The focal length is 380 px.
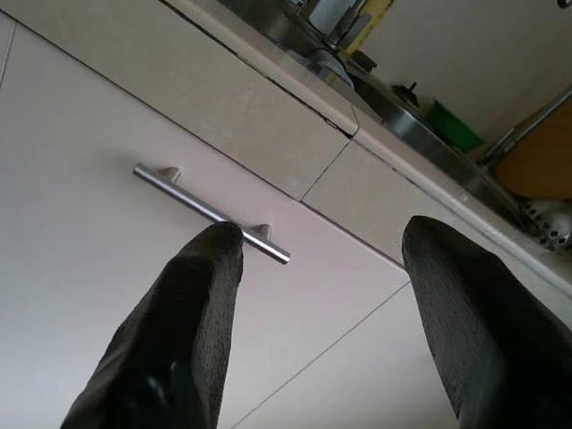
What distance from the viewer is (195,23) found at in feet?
0.83

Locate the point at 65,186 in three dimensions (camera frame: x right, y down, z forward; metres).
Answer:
(-0.192, -0.025, 0.334)

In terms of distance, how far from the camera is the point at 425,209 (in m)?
0.32

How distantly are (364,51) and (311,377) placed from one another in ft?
2.05

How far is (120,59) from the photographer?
0.881 ft

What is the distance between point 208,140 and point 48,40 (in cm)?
12.8

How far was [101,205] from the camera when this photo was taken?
0.34m

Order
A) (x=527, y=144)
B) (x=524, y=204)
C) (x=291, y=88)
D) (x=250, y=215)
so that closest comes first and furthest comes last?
(x=291, y=88), (x=250, y=215), (x=524, y=204), (x=527, y=144)

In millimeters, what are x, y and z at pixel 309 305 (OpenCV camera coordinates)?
(24, 92, 391)

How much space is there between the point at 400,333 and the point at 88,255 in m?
0.33

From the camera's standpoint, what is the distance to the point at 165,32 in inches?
10.11

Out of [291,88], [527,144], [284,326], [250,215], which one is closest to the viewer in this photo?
[291,88]

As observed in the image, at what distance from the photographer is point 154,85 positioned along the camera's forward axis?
277mm

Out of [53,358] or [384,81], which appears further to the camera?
[384,81]

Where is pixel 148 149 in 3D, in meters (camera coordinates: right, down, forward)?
(-0.111, -0.053, 0.309)

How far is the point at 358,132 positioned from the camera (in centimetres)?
28.9

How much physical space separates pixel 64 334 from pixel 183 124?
1.005 feet

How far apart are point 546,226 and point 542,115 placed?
0.30m

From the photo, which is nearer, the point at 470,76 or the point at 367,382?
the point at 367,382

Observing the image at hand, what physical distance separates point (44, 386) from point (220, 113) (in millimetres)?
446

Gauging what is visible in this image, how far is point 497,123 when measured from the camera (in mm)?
840

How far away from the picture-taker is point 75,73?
28.0 centimetres
